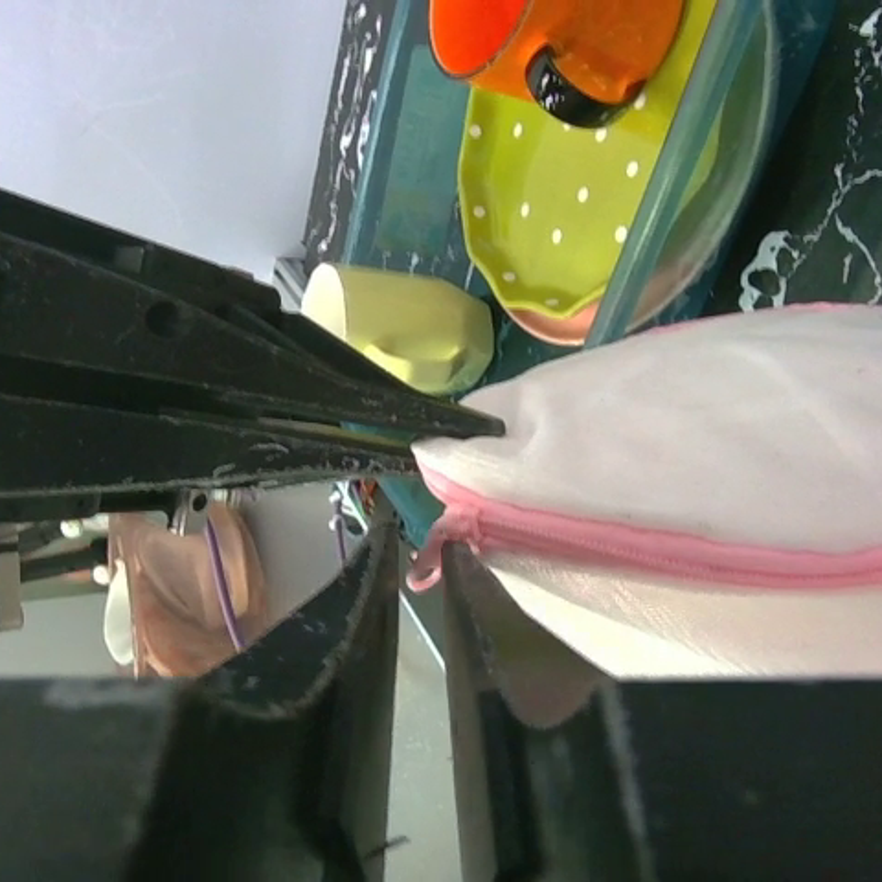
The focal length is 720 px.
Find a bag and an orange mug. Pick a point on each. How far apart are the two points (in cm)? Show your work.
Bag: at (757, 491), depth ≈ 14.5 cm
Orange mug: at (574, 56), depth ≈ 30.0 cm
Offset in the image plane ≈ 17.4 cm
Depth offset = 30.0 - 14.5 = 15.5 cm
Total distance = √(offset in the image plane² + depth offset²) = √(17.4² + 15.5²) = 23.3 cm
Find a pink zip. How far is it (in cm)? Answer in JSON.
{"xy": [489, 524], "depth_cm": 15.3}
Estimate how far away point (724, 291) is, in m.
0.329
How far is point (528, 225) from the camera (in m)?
0.411
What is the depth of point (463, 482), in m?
0.159
